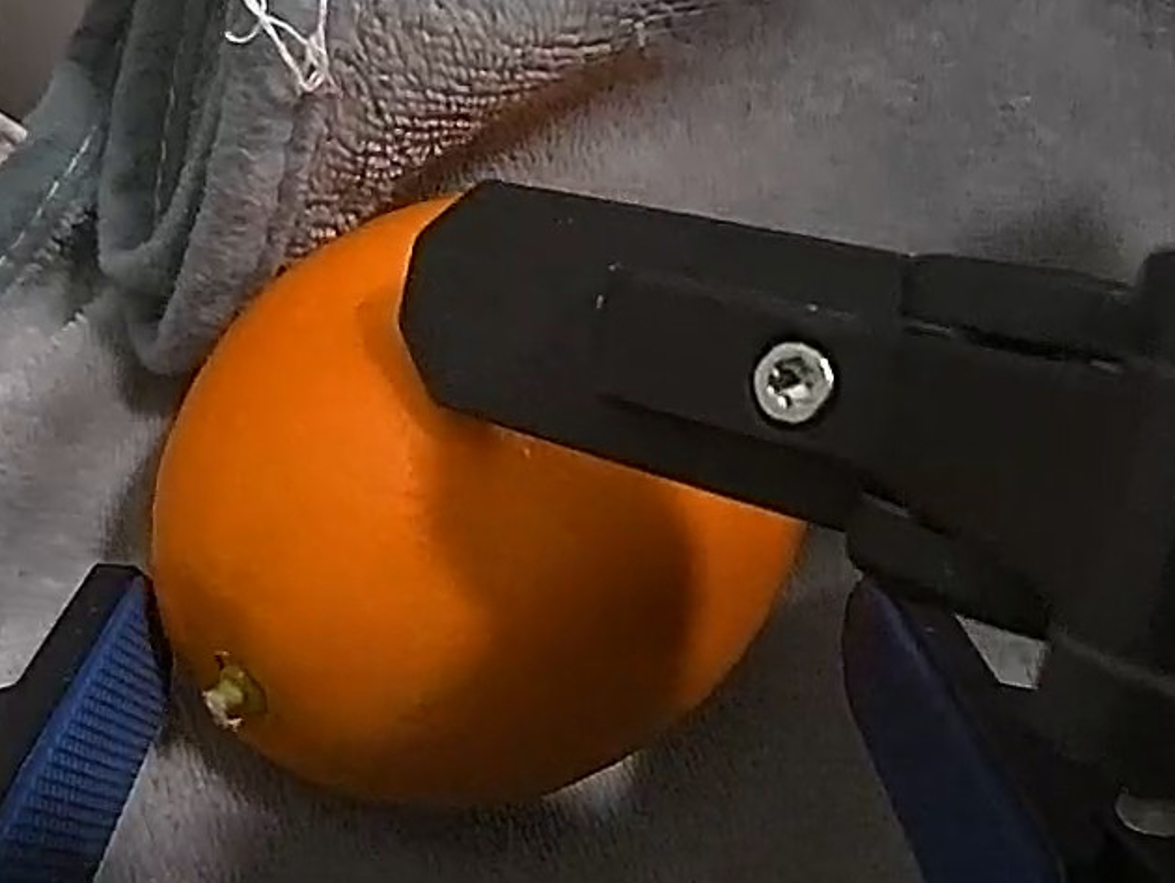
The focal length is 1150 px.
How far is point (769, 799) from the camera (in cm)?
13.1
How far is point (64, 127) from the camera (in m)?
0.147
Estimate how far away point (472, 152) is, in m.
0.122
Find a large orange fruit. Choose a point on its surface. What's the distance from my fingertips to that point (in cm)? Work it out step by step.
Where the fingertips would meet: at (508, 579), depth ~ 13.1 cm
Large orange fruit: at (413, 602), depth ~ 9.3 cm
Ahead = object depth - fingertip depth = 9.3 - 13.1 = -3.8 cm
Right of the fingertips ~ -0.8 cm
Down from the fingertips ~ -0.8 cm
Distance = sqrt(ahead**2 + right**2 + down**2) = sqrt((-3.8)**2 + (-0.8)**2 + (-0.8)**2) = 4.0 cm
